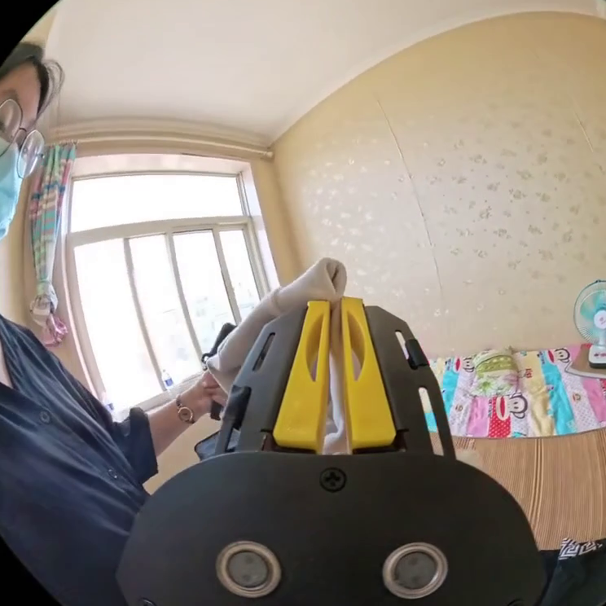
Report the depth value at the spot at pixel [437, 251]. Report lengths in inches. Around 47.6 inches.
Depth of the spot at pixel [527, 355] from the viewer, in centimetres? Roughly 86.5 centimetres.
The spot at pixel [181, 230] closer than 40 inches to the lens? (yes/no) no
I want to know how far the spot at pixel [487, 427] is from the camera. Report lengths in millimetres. About 645 millimetres.
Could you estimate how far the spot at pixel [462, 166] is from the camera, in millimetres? Roughly 965 millimetres.
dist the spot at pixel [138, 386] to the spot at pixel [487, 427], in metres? approx 1.993 metres
